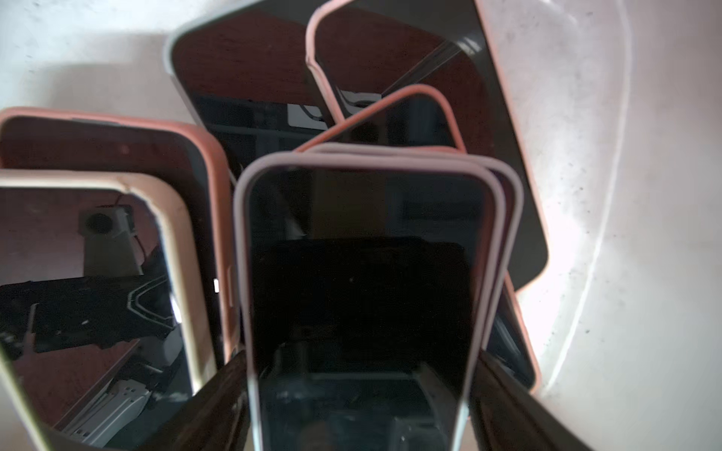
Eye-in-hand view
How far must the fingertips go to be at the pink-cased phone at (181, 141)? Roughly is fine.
Something like 0.10 metres.
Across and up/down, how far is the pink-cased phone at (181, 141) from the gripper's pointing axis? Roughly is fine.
You'd move 0.06 metres to the left and 0.07 metres up.
